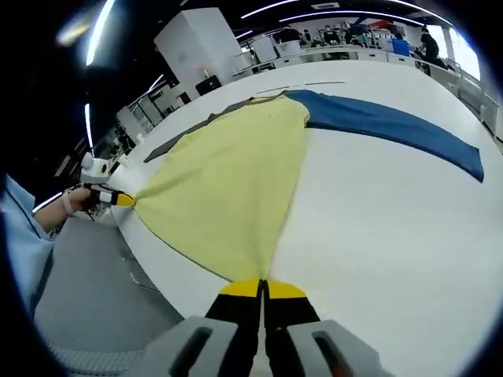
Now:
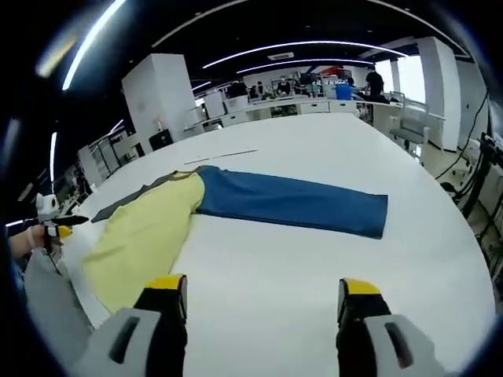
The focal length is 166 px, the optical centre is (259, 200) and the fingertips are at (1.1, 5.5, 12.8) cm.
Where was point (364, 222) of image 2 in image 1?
[470, 163]
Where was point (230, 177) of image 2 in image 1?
[331, 99]
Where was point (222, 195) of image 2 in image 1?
[334, 113]
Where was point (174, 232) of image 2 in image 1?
[288, 144]
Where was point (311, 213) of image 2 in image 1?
[430, 142]
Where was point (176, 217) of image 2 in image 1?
[282, 131]
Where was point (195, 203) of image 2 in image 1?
[304, 118]
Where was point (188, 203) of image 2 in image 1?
[294, 117]
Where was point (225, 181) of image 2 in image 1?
[328, 102]
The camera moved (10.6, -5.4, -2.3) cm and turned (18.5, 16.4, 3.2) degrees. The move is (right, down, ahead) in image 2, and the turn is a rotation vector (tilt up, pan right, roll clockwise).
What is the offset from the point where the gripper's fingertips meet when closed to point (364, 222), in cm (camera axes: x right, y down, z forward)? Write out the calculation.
Same point in image 1: (470, 163)
Lens distortion: too large to triangulate
Depth by eye ≈ 17.5 cm
Right of the camera ≈ 13.0 cm
Down from the camera ≈ 2.7 cm
From the fingertips = (right, down, depth) - fingertips = (13.0, 2.7, 17.5) - (1.1, 5.5, 12.8) = (11.9, -2.8, 4.7) cm
Between the fingers? no
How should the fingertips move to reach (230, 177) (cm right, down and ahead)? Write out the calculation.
Same point in image 1: (331, 99)
Lens distortion: too large to triangulate
Depth by eye ≈ 34.7 cm
Right of the camera ≈ -6.2 cm
Down from the camera ≈ -4.9 cm
From the fingertips = (right, down, depth) - fingertips = (-6.2, -4.9, 34.7) - (1.1, 5.5, 12.8) = (-7.3, -10.4, 21.9) cm
Between the fingers? no
